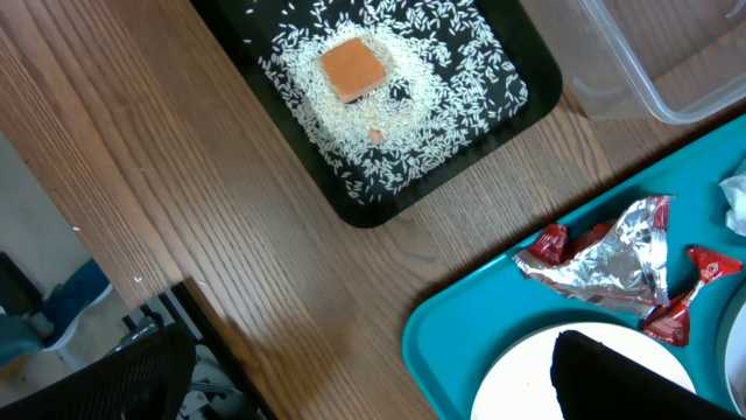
left/right shift for the red-and-white packet at <664, 326> (inches; count right as positive) = 9.3
left or right from the gripper to the silver foil wrapper at <612, 275> = right
TCP lateral offset to the teal tray at <495, 307> (inches; use signs: + is right) = 4.1
the red-and-white packet at <664, 326> approach depth from the fingertips (inches) = 6.4
